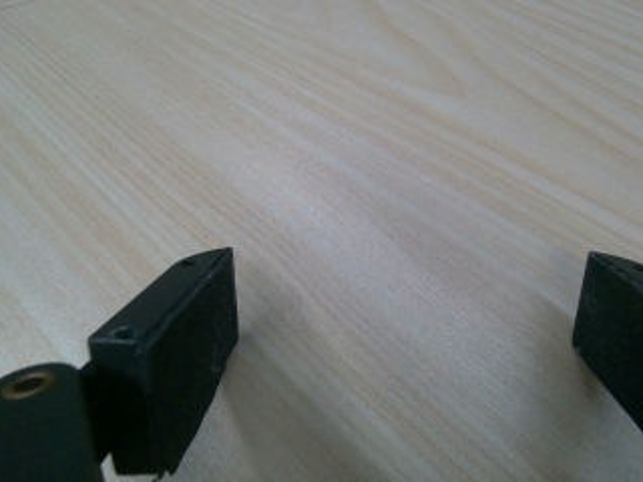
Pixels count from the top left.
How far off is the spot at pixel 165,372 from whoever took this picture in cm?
6.5 cm

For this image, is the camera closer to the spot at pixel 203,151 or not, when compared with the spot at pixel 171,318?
no

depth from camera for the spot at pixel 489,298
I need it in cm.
10.4 cm

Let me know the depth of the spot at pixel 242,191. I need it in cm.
12.6 cm

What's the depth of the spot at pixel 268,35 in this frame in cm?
15.8 cm

